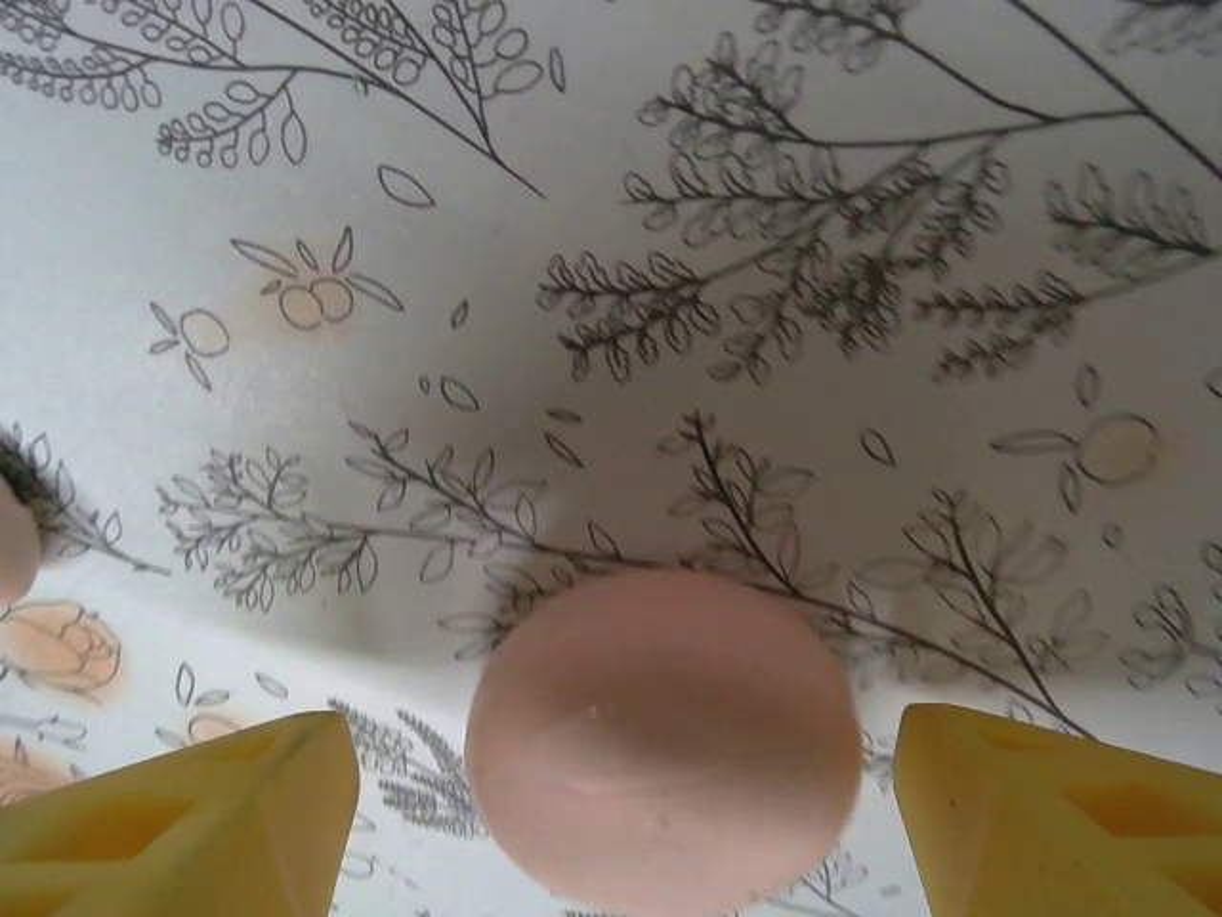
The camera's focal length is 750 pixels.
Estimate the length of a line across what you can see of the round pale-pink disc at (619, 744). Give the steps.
Physical size: about 4.6 cm
Edge pixels: (466, 744), (860, 744)
Apparent size = 860 - 466 = 394 px
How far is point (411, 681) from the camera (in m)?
0.11
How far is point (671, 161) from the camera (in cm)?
7.7
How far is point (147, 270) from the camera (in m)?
0.09
